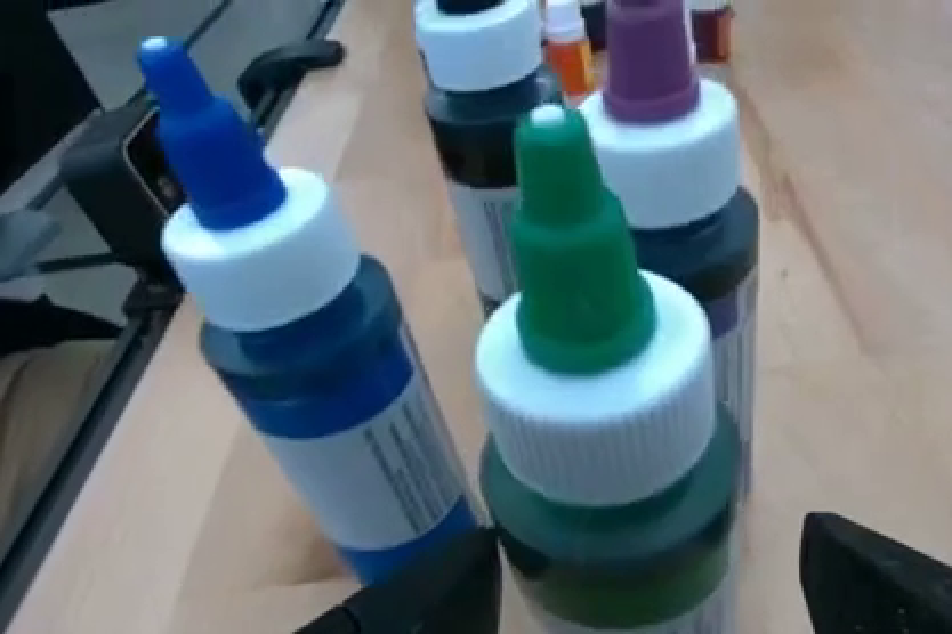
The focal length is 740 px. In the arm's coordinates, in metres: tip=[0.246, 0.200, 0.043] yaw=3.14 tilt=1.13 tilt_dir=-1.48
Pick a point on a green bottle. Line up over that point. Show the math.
Green bottle: at (612, 448)
Going straight down, the gripper lands at: (655, 539)
Gap right in the image ≈ -0.001 m
Gap up in the image ≈ -0.008 m, after correcting for the viewing angle (in raw pixels, the point is above the landing spot)
Image right, in the arm's axes = (cos(yaw), sin(yaw)) = (cos(3.14), sin(3.14)) = (-1.000, 0.002)
Image up, in the arm's axes = (-sin(yaw), cos(yaw)) = (-0.002, -1.000)
Move = gap right × image right + gap up × image up = -0.001 × (-1.000, 0.002) + (-0.008) × (-0.002, -1.000) = (0.001, 0.008) m
Target = tip + move = (0.246, 0.200) + (0.001, 0.008) = (0.247, 0.208) m
Length of the move = √(0.001² + 0.008²) = 0.008 m
Lined up before moving (within 0.02 m)? 0.008 < 0.02, so yes
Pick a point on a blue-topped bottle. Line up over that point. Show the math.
Blue-topped bottle: at (309, 352)
Going straight down, the gripper lands at: (655, 539)
Gap right in the image ≈ -0.053 m
Gap up in the image ≈ 0.029 m
Image right, in the arm's axes = (cos(yaw), sin(yaw)) = (cos(3.14), sin(3.14)) = (-1.000, 0.002)
Image up, in the arm's axes = (-sin(yaw), cos(yaw)) = (-0.002, -1.000)
Move = gap right × image right + gap up × image up = -0.053 × (-1.000, 0.002) + 0.029 × (-0.002, -1.000) = (0.053, -0.029) m
Target = tip + move = (0.246, 0.200) + (0.053, -0.029) = (0.299, 0.171) m
Length of the move = √(0.053² + (-0.029)²) = 0.060 m
Lined up before moving (within 0.02 m)? 0.060 ≥ 0.02, so no
